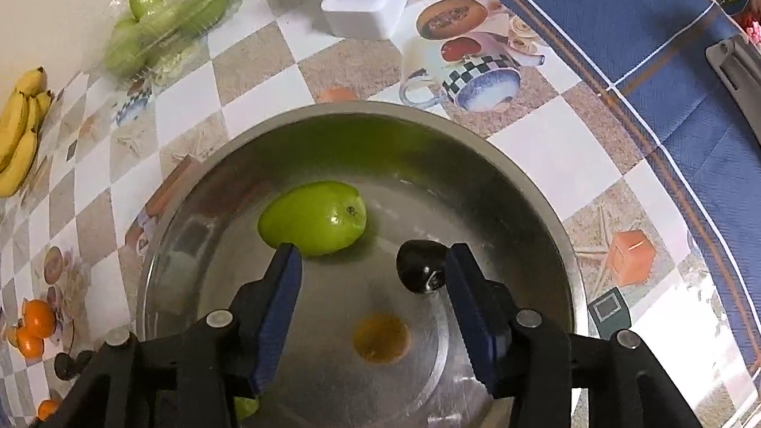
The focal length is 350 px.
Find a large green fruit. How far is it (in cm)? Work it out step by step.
Position in the image: (319, 216)
Opposite edges: (304, 184), (319, 255)
Size in pixels = sqrt((319 - 304)**2 + (255 - 184)**2) = 73 px
Actual size ~ 3.5 cm
Distance = focal length * actual size / size in pixels = 350 * 3.5 / 73 = 16.8 cm
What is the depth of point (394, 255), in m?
0.18
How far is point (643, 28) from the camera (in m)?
0.19
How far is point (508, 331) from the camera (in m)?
0.07
